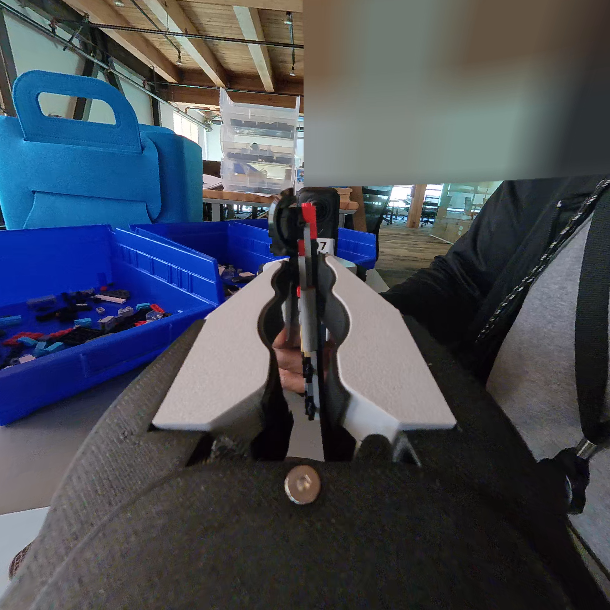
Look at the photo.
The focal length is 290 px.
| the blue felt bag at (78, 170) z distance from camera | 48.8 cm |
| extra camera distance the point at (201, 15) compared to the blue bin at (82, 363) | 411.1 cm |
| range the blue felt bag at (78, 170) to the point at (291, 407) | 55.2 cm |
